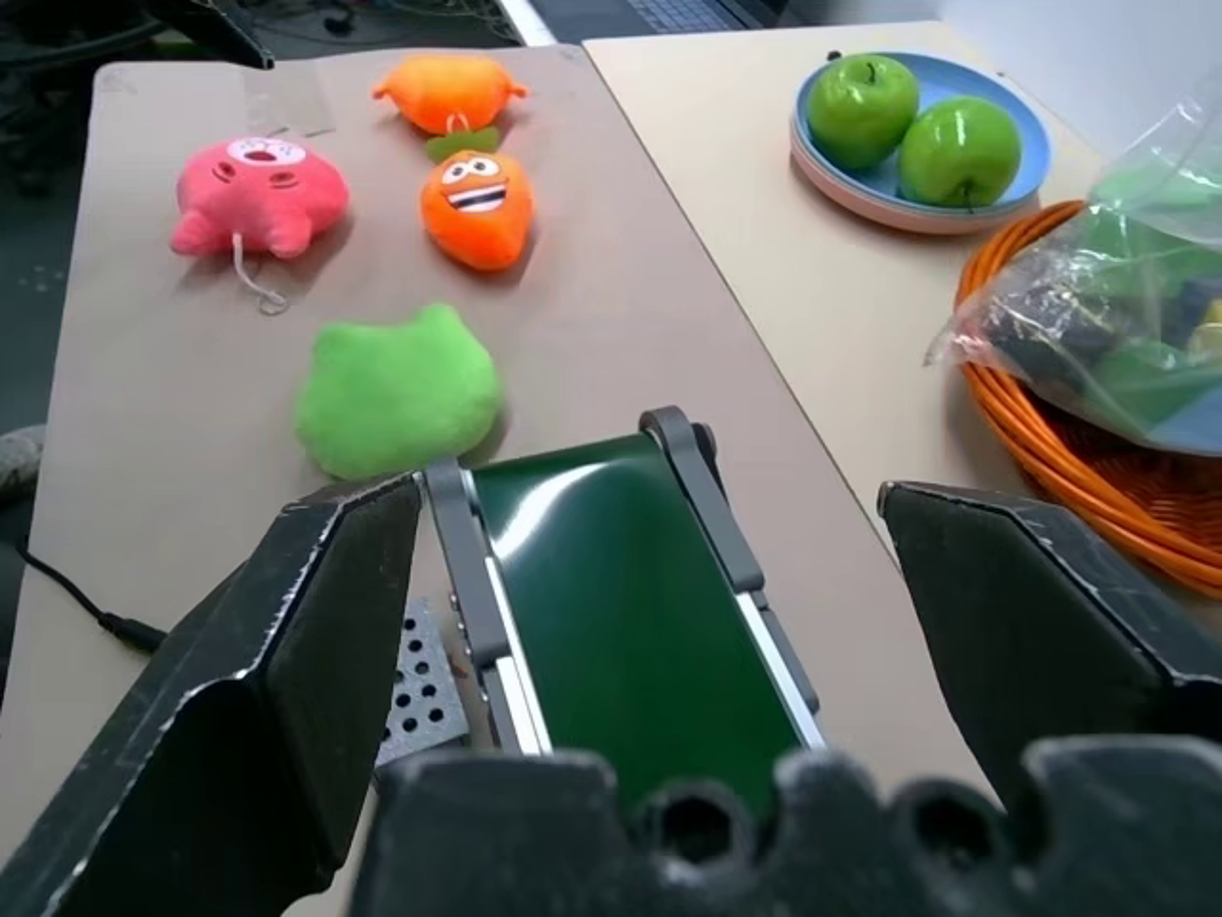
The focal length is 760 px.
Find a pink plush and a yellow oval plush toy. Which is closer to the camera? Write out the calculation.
Pink plush: pixel (270, 191), depth ~ 42.8 cm
Yellow oval plush toy: pixel (447, 94), depth ~ 52.1 cm
Depths: 42.8 < 52.1
Closer to the camera: pink plush
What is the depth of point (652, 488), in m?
0.300
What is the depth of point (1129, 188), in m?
0.353
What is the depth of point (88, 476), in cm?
35.2
